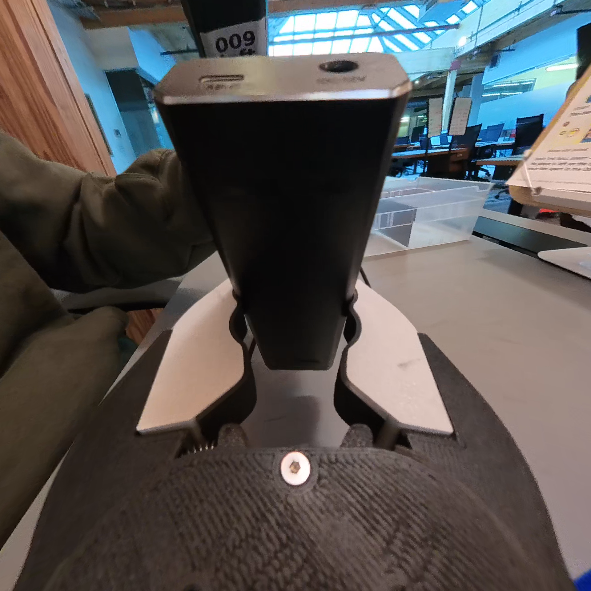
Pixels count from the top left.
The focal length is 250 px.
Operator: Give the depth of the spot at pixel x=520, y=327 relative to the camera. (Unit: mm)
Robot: 257
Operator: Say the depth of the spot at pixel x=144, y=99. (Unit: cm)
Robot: 464.7
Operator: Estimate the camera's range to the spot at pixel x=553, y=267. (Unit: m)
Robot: 0.362
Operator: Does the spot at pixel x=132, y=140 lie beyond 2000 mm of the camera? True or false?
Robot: True.
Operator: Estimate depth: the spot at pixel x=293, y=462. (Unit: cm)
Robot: 5.2
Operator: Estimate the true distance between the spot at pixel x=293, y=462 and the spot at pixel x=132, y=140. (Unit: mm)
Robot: 6461
